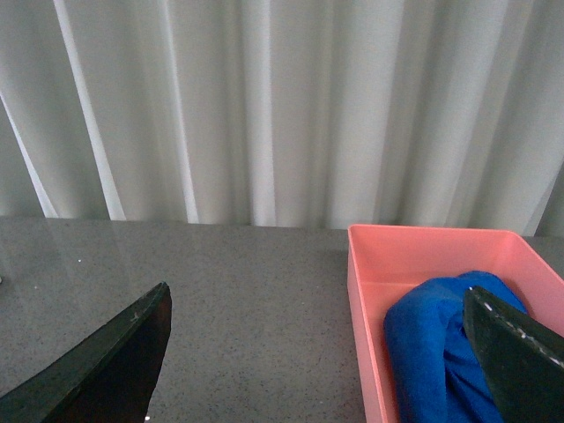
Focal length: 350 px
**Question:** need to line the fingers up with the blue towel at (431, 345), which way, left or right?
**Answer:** Right, that's it.

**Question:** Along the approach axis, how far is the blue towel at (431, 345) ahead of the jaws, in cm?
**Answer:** Approximately 16.6 centimetres.

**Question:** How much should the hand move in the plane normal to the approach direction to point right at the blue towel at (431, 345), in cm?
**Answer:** The gripper should go 14.4 centimetres to the right and 22.2 centimetres down.

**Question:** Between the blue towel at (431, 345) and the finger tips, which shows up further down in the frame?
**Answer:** In the frame, the blue towel at (431, 345) appears further down.

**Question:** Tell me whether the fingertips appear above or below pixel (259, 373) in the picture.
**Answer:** The fingertips appear above pixel (259, 373) in the picture.

